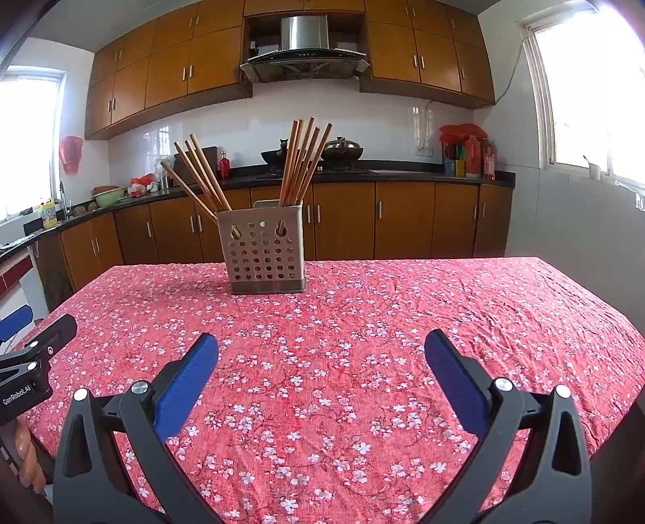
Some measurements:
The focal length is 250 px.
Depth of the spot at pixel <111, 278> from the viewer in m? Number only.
0.47
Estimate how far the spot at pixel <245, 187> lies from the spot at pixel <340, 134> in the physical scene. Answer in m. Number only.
0.96
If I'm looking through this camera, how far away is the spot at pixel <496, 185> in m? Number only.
1.47
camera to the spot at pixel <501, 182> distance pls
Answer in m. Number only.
1.47
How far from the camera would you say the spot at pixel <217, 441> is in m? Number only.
0.16
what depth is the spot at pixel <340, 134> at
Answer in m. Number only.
1.85
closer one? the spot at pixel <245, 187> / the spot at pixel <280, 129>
spot at pixel <245, 187>
